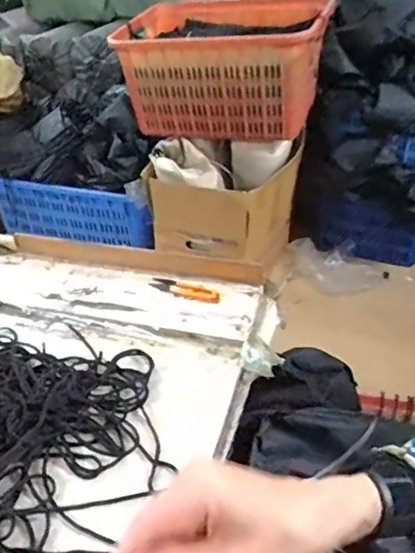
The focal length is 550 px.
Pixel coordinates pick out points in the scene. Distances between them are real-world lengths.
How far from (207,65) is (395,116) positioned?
55.9 centimetres

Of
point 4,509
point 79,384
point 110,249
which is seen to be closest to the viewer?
point 4,509

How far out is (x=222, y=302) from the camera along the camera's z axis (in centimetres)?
69.5

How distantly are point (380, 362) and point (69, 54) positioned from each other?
1505mm

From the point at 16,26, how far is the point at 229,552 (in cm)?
232.6

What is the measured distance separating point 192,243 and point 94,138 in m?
0.497

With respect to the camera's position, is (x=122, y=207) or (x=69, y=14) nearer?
(x=122, y=207)

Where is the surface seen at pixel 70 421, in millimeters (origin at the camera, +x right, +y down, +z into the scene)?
(-140, 149, 551)

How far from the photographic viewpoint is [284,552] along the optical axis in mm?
275

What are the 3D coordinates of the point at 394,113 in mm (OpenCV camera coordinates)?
(524, -457, 1570)

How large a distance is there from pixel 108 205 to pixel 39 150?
305 mm

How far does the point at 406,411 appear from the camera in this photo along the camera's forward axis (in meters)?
1.101

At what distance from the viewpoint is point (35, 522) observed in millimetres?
475

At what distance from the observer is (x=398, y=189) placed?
64.46 inches

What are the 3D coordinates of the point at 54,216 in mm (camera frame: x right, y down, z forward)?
(-514, -203, 1817)

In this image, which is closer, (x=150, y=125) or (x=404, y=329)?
(x=150, y=125)

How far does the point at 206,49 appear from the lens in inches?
57.05

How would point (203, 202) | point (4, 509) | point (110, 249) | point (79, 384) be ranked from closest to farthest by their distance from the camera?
point (4, 509) → point (79, 384) → point (110, 249) → point (203, 202)

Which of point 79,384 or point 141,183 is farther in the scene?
point 141,183

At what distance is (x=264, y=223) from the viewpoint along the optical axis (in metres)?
1.831

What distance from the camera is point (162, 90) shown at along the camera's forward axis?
155.7 centimetres

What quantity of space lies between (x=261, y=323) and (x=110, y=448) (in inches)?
10.62

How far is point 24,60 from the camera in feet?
6.655
